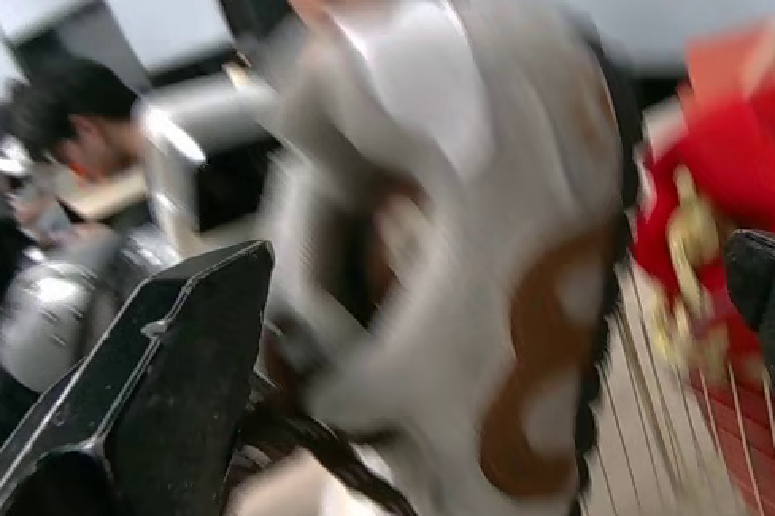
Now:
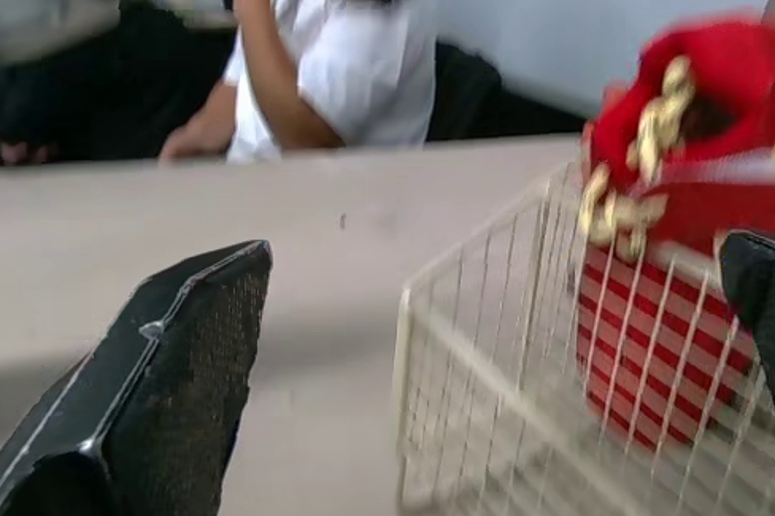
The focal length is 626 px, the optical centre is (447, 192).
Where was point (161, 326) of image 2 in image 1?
on the gripper
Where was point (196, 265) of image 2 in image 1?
on the gripper
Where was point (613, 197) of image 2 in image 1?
[677, 319]
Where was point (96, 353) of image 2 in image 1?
on the gripper
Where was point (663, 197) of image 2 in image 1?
[721, 325]
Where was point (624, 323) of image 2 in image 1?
[747, 431]
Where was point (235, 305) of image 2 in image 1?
on the gripper
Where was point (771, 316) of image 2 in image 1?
on the gripper
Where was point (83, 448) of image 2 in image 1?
on the gripper
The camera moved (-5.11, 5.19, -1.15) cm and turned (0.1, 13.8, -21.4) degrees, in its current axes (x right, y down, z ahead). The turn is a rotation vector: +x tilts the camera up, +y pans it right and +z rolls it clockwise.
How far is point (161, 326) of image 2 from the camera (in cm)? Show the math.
Match in image 1: it moves with the camera, so can't triangulate
Estimated depth ≈ 6.7 cm
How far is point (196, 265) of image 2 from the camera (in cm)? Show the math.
Match in image 1: it moves with the camera, so can't triangulate
Estimated depth ≈ 8.2 cm
